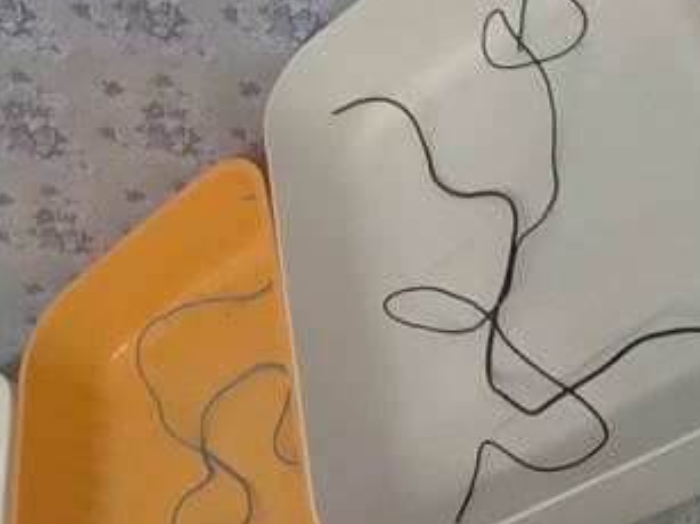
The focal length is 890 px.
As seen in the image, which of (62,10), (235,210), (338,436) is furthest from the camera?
(235,210)

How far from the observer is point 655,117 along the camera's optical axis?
1.561 ft

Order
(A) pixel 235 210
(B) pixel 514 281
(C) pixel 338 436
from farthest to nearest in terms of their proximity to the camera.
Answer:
(A) pixel 235 210, (B) pixel 514 281, (C) pixel 338 436

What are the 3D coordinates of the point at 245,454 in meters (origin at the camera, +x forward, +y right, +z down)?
(0.560, -0.066, 0.122)

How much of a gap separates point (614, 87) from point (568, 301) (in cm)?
13.2

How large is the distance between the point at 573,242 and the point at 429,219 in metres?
0.106

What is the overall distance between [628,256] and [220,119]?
302 millimetres

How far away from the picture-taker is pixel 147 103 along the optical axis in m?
0.603

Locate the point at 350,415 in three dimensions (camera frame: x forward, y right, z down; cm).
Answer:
(46.2, 0.0, 8.1)

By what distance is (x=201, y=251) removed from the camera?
0.646 m

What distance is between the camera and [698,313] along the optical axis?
405mm

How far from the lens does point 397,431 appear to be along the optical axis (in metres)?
0.480

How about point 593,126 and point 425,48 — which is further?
point 425,48

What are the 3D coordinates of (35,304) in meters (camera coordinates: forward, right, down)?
(0.698, -0.240, 0.034)

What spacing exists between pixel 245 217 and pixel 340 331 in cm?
15.6

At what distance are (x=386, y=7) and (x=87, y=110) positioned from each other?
0.662 ft

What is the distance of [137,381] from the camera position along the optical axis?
0.671 meters

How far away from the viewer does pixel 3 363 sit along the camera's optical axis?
73.5 cm

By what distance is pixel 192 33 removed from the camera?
0.576 metres

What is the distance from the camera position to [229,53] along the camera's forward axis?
59.1 centimetres

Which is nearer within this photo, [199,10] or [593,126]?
[593,126]

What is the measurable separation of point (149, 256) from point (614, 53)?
342mm
